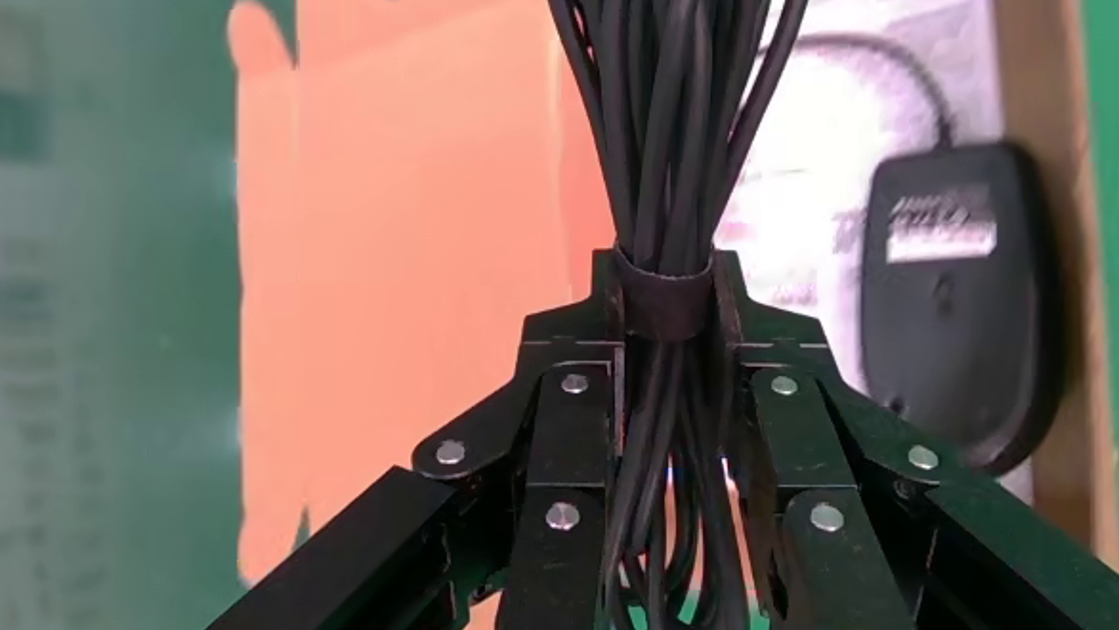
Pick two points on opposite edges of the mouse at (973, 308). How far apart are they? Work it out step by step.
Physical span ≈ 6.1 cm
Edges: (859, 312), (1062, 306)
Span in the image = √((1062 − 859)² + (312 − 306)²) = 203 px
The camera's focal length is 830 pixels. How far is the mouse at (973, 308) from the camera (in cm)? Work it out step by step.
Distance = focal length × physical span / span in the image = 830 × 6.1 / 203 = 24.9 cm
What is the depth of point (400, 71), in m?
0.420
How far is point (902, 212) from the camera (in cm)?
27.2
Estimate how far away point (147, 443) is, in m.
0.638
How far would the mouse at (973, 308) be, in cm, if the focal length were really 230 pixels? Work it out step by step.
Distance = focal length × physical span / span in the image = 230 × 6.1 / 203 = 6.9 cm
